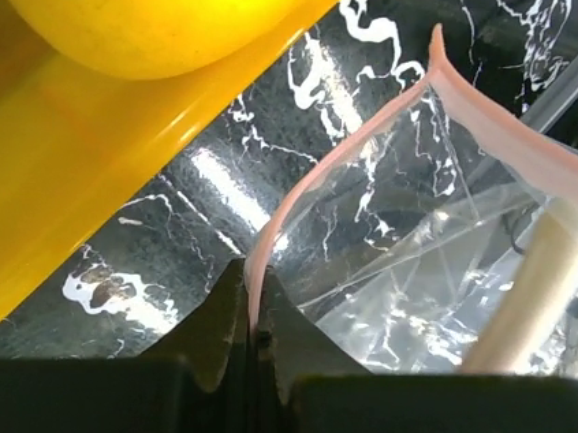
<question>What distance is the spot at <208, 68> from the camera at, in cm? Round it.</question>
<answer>approximately 13 centimeters</answer>
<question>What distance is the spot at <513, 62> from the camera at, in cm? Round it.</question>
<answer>approximately 35 centimeters</answer>
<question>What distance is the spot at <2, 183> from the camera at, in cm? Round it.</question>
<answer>approximately 13 centimeters</answer>
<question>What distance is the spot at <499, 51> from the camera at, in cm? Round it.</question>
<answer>approximately 33 centimeters</answer>
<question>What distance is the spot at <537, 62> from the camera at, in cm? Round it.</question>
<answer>approximately 37 centimeters</answer>
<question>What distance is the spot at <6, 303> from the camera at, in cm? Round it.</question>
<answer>approximately 12 centimeters</answer>
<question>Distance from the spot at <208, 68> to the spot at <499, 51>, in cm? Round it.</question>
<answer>approximately 26 centimeters</answer>
